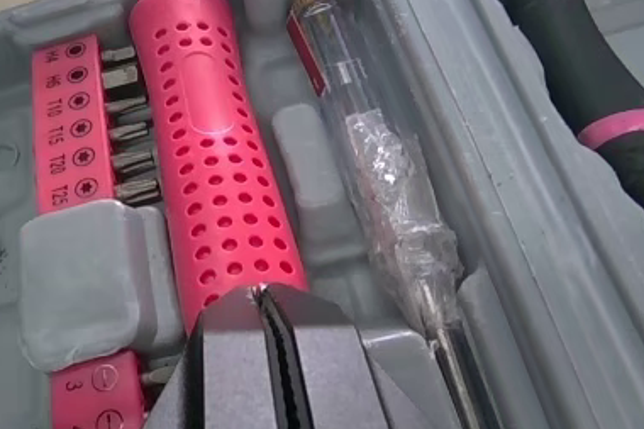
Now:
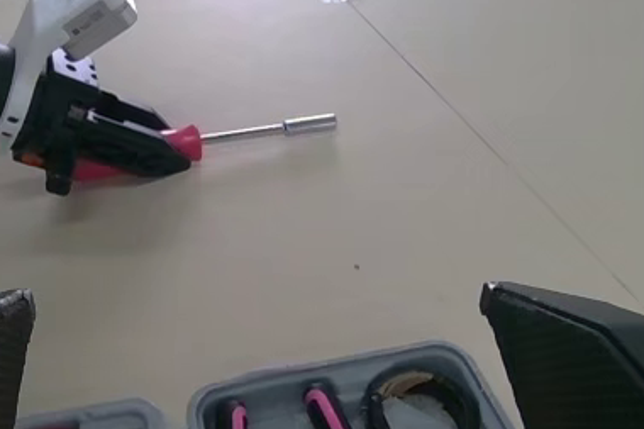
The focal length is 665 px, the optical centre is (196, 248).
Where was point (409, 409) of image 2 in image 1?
out of view
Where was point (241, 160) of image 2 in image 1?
out of view
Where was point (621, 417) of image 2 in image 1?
on the gripper
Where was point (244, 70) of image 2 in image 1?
out of view
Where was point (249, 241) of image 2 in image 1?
out of view
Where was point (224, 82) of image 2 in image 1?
out of view
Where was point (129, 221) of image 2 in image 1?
out of view
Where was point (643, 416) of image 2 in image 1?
on the gripper
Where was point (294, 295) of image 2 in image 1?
out of view
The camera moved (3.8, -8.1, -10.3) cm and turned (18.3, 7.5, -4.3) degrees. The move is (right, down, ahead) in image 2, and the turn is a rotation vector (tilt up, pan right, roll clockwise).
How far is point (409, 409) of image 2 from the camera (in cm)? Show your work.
Match in image 1: out of view, so can't triangulate
Estimated depth ≈ 26.5 cm
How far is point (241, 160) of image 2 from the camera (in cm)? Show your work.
Match in image 1: out of view, so can't triangulate
Estimated depth ≈ 40.8 cm
